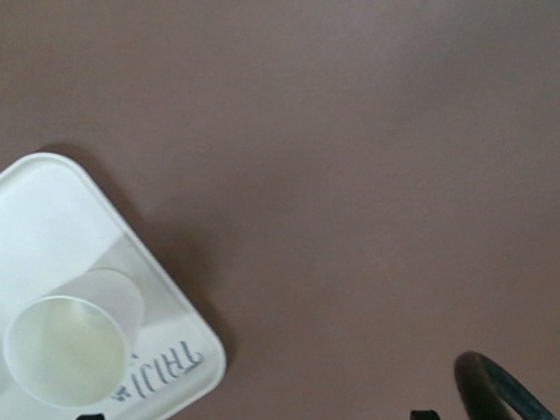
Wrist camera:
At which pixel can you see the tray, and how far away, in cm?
<37, 210>, 37.4 cm
